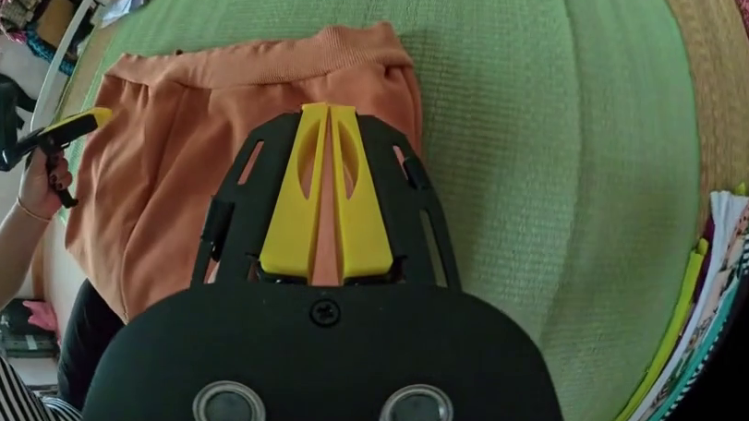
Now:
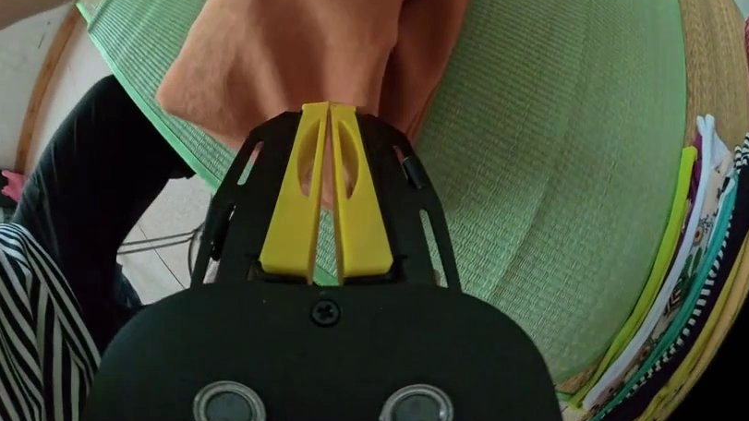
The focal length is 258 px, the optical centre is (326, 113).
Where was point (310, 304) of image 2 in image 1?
on the gripper
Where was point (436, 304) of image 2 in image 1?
on the gripper
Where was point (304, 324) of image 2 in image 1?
on the gripper
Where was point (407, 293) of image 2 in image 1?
on the gripper
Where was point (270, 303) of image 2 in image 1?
on the gripper
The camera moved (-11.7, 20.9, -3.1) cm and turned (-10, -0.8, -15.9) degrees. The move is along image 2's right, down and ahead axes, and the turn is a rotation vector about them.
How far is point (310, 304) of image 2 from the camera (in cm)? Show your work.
Match in image 1: it moves with the camera, so can't triangulate
Depth ≈ 4.6 cm
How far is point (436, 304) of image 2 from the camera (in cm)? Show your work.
Match in image 1: it moves with the camera, so can't triangulate
Depth ≈ 4.5 cm
